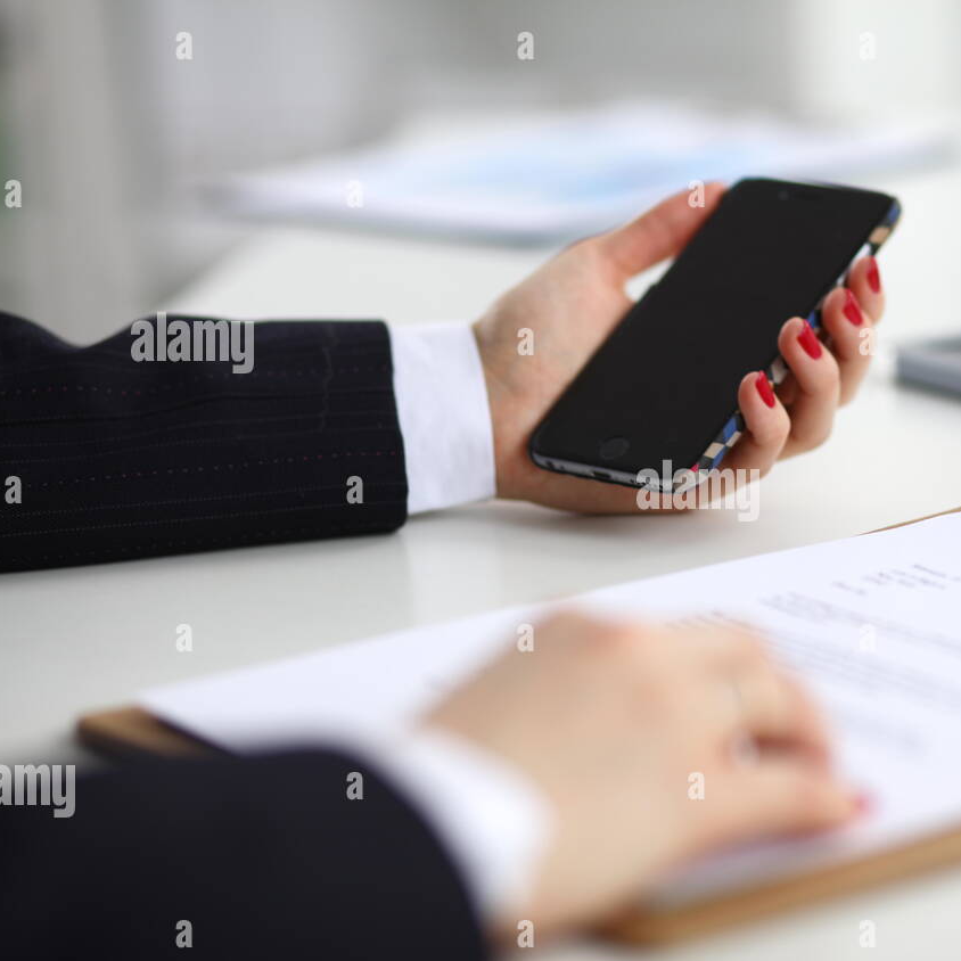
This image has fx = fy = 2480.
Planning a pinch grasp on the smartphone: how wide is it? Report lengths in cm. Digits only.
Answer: 5
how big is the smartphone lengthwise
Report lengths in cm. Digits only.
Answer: 13
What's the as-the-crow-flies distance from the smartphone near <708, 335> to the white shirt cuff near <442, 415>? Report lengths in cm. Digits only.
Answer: 9
